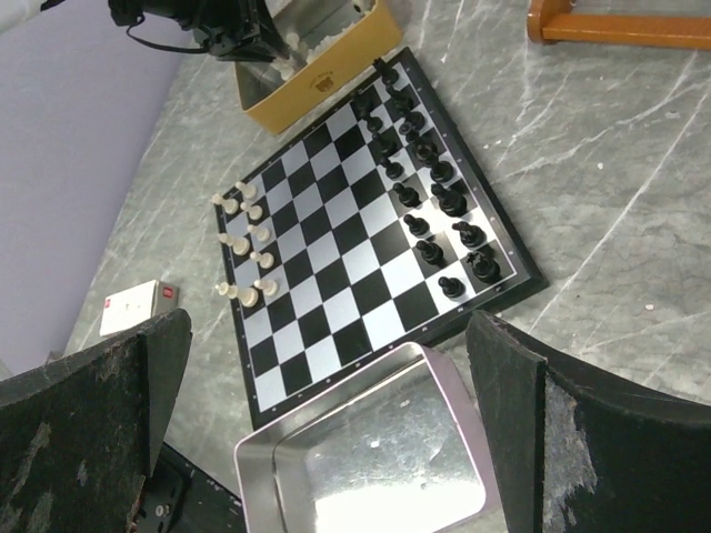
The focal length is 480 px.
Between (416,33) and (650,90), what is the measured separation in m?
0.239

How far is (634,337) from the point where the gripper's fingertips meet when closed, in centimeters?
24.4

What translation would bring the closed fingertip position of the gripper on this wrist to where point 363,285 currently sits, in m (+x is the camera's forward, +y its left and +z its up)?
(0.266, -0.016, 0.001)

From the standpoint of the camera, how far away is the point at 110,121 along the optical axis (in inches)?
28.70

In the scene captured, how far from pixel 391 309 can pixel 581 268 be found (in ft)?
0.471

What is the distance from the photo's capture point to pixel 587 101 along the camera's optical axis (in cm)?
37.0

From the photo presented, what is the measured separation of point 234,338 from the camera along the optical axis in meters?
0.510

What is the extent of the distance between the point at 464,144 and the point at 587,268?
140 millimetres

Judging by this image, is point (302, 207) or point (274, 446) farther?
point (302, 207)

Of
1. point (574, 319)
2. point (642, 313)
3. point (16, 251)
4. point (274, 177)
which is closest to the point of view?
point (642, 313)

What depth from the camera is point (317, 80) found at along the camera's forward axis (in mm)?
517

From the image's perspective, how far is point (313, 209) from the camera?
0.477 m

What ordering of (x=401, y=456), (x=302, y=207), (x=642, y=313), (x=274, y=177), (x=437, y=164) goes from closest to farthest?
(x=642, y=313) → (x=401, y=456) → (x=437, y=164) → (x=302, y=207) → (x=274, y=177)

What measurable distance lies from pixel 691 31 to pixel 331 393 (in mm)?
355

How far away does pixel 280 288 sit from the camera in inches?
18.53

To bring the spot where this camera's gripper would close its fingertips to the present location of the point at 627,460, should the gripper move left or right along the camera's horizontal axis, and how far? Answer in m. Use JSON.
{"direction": "right", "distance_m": 0.046}

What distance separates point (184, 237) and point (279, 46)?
26.3cm

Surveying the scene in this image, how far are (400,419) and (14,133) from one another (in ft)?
2.078

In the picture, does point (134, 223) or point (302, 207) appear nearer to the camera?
point (302, 207)

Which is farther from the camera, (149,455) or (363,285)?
(363,285)

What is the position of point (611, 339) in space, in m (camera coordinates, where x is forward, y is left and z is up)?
(0.312, -0.165, -0.047)

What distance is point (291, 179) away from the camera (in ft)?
1.671

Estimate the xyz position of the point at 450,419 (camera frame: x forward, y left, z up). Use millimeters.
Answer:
(352, -69, -111)

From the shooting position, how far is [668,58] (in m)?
0.346

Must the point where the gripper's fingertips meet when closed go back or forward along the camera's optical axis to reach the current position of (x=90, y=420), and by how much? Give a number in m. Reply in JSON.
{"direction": "back", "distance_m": 0.057}

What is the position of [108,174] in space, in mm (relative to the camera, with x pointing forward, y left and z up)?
(740, 386, 143)

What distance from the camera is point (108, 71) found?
714mm
